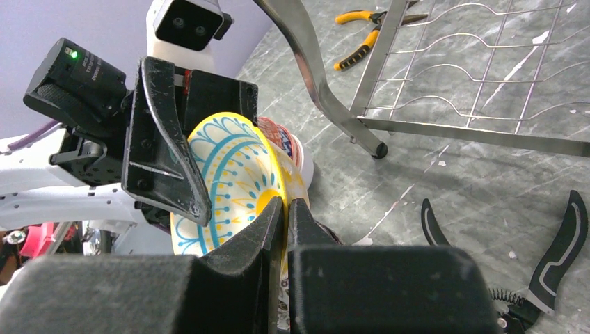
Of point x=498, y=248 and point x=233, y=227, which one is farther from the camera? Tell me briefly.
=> Looks like point x=498, y=248.
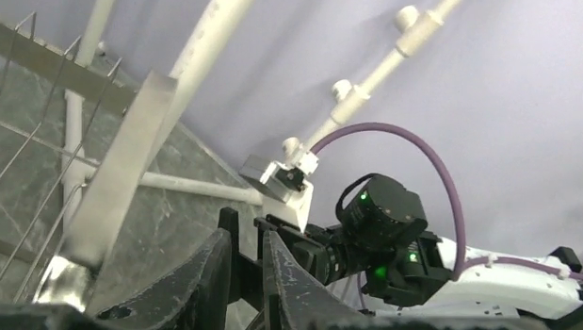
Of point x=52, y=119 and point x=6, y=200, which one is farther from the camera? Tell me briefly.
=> Looks like point x=52, y=119.
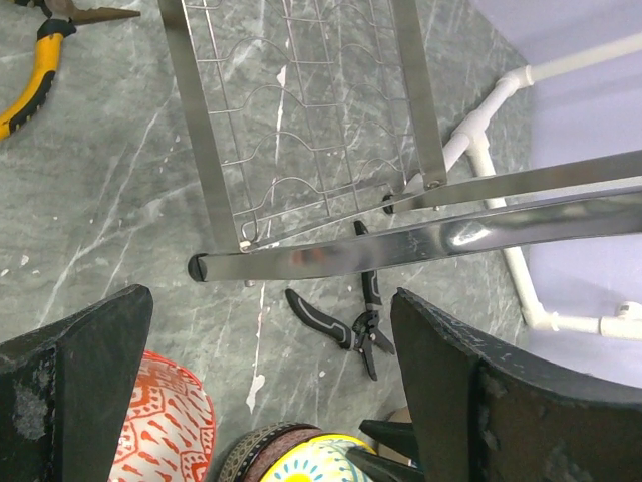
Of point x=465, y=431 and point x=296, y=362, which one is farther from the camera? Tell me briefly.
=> Looks like point x=296, y=362.
